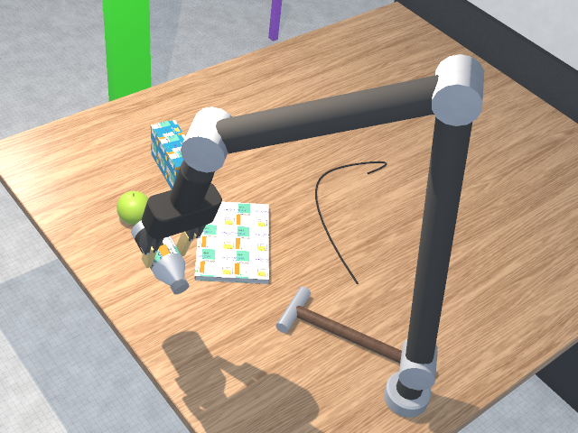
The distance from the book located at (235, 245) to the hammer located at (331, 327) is 0.29 metres.
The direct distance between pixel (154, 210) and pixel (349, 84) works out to 1.14 metres.
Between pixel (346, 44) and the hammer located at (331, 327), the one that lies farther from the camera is pixel (346, 44).
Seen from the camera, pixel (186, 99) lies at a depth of 2.15 metres.
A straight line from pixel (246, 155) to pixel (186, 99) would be 0.26 metres long.
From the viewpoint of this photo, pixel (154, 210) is 1.26 metres away.
